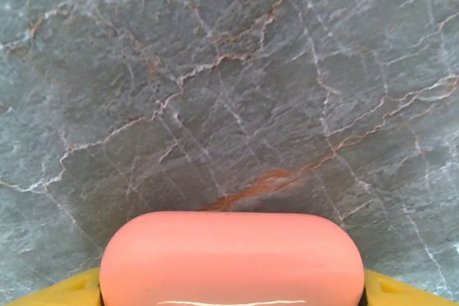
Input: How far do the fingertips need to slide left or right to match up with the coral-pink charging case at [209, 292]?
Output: 6 mm to the left
